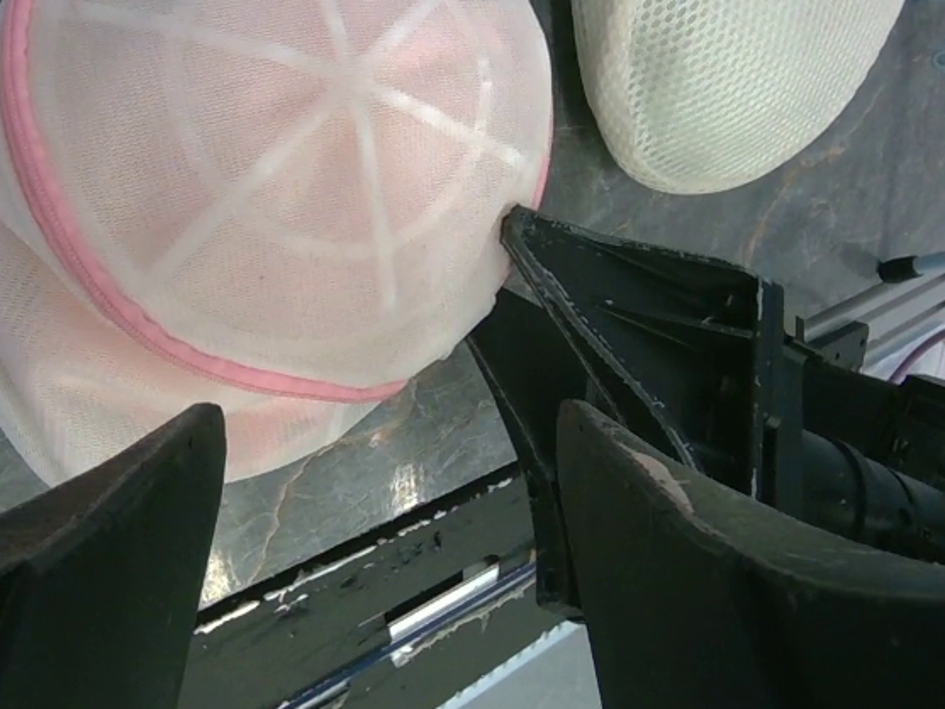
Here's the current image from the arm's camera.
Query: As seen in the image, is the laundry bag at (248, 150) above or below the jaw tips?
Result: above
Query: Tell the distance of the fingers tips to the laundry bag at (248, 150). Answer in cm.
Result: 7.3 centimetres
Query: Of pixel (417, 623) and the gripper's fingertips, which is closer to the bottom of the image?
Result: pixel (417, 623)
